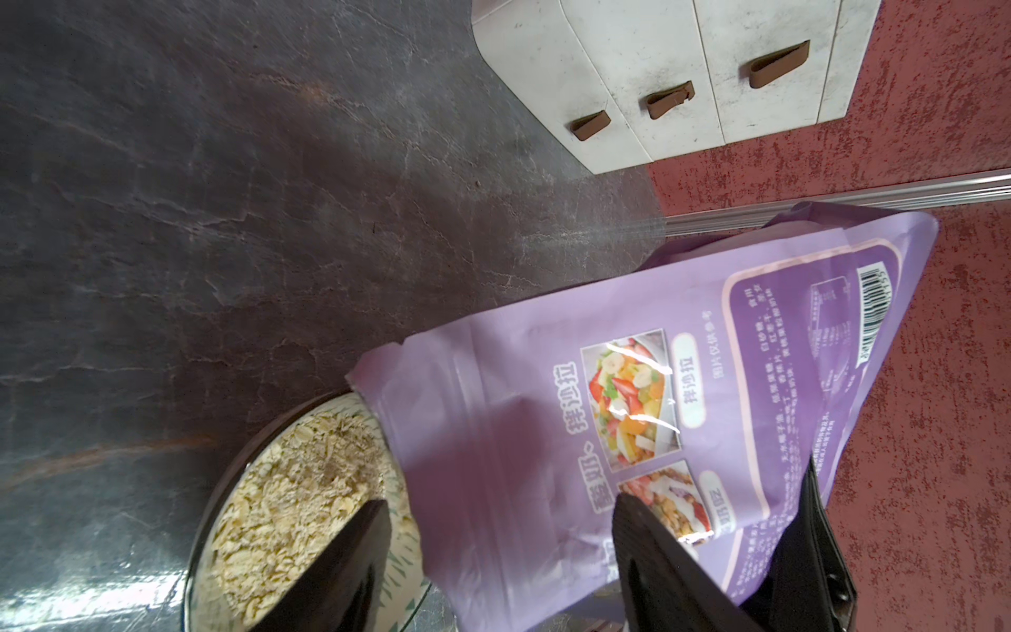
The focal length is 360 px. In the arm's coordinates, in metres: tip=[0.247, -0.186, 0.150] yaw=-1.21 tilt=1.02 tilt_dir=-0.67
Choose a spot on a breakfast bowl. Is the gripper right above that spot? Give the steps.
Breakfast bowl: pixel (399, 564)
Spot straight below the gripper: (461, 498)
Error right in the picture ~ 0.038 m (as if seen from straight overhead; perspective puts the point's pixel left of the landing spot)
Error up in the picture ~ -0.070 m
Picture right, in the arm's axes = (cos(yaw), sin(yaw)) = (cos(-1.21), sin(-1.21)) = (0.353, -0.936)
Picture up, in the arm's axes = (-sin(yaw), cos(yaw)) = (0.936, 0.353)
Move = error right * picture right + error up * picture up = 0.038 * (0.353, -0.936) + (-0.070) * (0.936, 0.353) = (-0.052, -0.060) m
Goal = tip + move = (0.247, -0.186) + (-0.052, -0.060) = (0.195, -0.246) m
Distance to move = sqrt((-0.052)**2 + (-0.060)**2) = 0.079 m
Lined up (within 0.02 m)? 0.079 >= 0.02, so no
